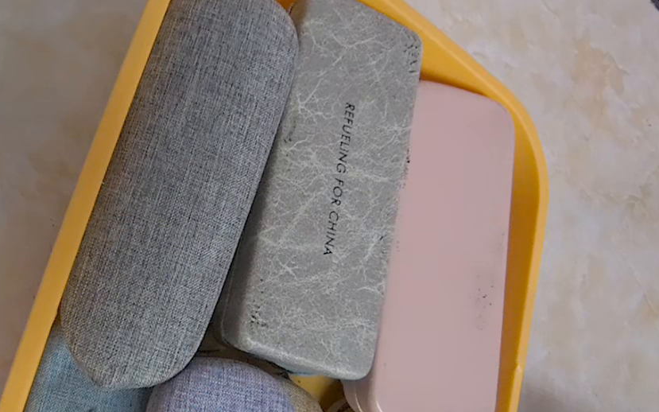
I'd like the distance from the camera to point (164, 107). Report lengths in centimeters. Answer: 19.4 cm
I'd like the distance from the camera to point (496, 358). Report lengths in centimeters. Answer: 29.2 cm
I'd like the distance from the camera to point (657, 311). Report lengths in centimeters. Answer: 55.5 cm
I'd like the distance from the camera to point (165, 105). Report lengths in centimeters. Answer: 19.5 cm
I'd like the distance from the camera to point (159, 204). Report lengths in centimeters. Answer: 18.5 cm
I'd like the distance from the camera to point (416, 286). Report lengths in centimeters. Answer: 27.0 cm
